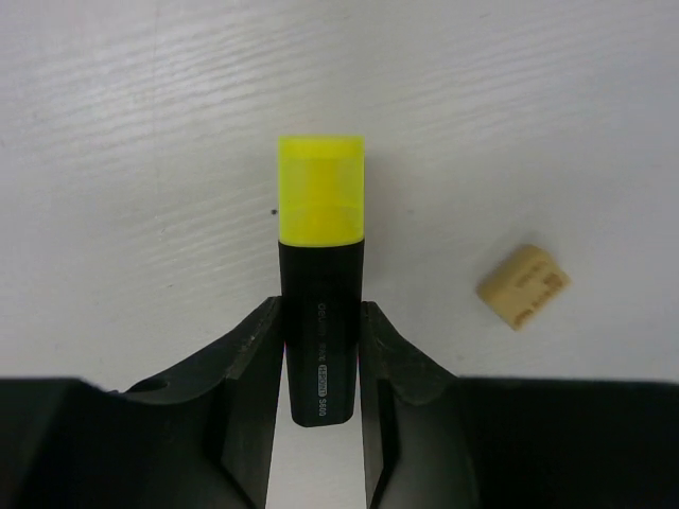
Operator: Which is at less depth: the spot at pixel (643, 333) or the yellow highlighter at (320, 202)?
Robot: yellow highlighter at (320, 202)
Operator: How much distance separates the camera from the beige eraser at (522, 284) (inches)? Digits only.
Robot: 6.9
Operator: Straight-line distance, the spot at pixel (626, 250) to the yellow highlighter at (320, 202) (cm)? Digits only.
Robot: 15.0
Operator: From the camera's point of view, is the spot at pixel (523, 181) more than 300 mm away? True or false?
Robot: False.
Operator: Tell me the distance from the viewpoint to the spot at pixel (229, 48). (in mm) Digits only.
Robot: 156
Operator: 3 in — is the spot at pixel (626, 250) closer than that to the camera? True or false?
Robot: False.
